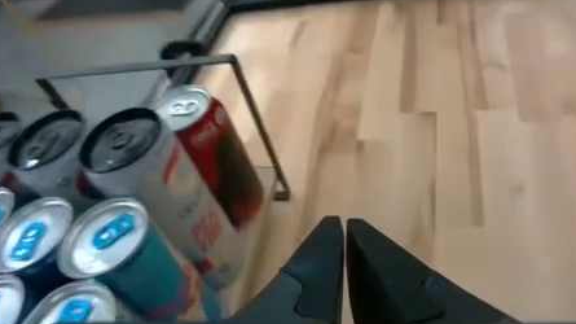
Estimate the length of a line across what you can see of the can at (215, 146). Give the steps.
Physical span ≈ 13.0 cm
Opposite edges: (177, 88), (258, 212)
Span in pixels = √((258 − 177)² + (212 − 88)²) = 148 px
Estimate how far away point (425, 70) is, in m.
0.55
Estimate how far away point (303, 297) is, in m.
0.06
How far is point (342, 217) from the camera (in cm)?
42.5
